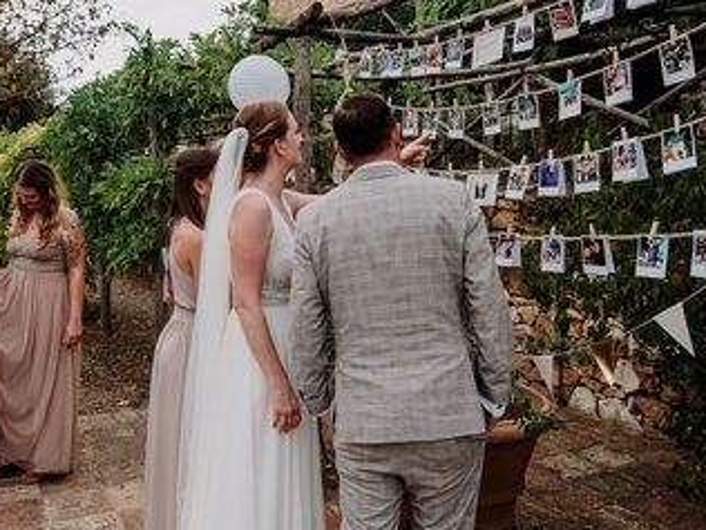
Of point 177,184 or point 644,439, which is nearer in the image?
point 177,184

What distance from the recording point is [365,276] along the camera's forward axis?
195 cm

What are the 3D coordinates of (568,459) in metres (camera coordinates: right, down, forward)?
(1.41, 1.28, 4.68)

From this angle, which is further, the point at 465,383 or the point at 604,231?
the point at 604,231

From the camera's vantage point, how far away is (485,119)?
16.1 ft

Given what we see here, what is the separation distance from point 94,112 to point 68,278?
3863mm

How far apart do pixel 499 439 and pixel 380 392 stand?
1413 millimetres

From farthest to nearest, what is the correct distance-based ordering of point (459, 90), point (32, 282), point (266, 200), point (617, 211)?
point (459, 90)
point (617, 211)
point (32, 282)
point (266, 200)

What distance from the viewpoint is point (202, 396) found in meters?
2.62

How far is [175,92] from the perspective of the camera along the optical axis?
6.36 metres

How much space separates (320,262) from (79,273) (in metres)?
2.49

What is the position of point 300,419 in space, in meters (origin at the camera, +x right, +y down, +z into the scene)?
(-0.20, 0.55, 2.45)

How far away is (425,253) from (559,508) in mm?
2574

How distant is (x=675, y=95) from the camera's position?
4.53m

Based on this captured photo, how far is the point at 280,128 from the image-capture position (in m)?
2.48

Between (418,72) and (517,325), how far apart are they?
2.70 meters

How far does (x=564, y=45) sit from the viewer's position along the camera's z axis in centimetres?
538

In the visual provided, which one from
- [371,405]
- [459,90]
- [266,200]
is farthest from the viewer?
[459,90]

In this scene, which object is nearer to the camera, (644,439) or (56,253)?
(56,253)

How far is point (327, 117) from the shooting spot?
6.88 metres

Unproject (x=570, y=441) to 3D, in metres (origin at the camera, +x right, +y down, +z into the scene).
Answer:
(1.53, 1.25, 5.04)

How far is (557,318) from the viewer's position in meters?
5.23

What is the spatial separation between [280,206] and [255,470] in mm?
971
